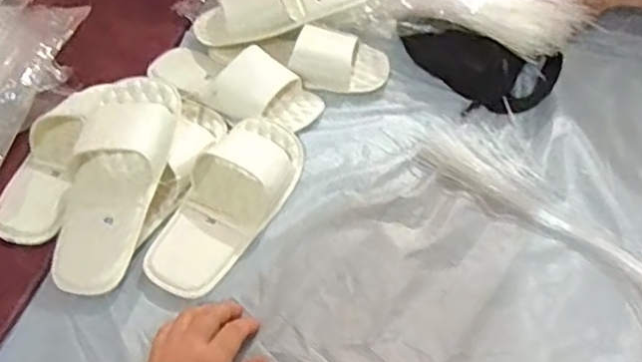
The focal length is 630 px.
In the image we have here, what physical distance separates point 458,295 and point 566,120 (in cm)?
27.4

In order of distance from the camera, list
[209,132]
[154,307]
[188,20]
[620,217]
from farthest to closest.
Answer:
[188,20], [209,132], [620,217], [154,307]

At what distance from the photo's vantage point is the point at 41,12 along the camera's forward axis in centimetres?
77.6

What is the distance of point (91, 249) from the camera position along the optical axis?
0.594 meters

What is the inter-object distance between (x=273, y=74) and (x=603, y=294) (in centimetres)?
42.0

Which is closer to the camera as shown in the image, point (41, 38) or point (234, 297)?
point (234, 297)

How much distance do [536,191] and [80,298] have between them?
477 mm

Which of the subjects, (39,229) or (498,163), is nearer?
(39,229)

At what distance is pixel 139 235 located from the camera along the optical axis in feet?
1.997

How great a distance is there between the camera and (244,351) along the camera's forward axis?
546mm

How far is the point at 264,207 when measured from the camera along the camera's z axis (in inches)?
25.51

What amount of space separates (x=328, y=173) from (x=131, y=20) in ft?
1.451

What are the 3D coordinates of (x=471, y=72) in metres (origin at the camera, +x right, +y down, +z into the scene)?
(0.170, -0.124, 0.742)

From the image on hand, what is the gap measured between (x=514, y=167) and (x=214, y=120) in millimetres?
343

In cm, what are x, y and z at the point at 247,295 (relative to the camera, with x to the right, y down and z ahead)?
(-7.0, 10.9, 58.8)

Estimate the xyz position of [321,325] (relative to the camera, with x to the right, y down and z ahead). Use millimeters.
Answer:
(0, 132, 567)

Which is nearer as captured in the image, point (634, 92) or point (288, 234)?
point (288, 234)

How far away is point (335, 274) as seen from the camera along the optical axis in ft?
1.985

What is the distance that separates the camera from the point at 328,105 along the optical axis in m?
0.772

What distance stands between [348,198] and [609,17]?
1.383 feet

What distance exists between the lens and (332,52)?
0.788 metres

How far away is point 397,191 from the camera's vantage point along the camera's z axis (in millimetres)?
679

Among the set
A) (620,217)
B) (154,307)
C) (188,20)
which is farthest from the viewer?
(188,20)
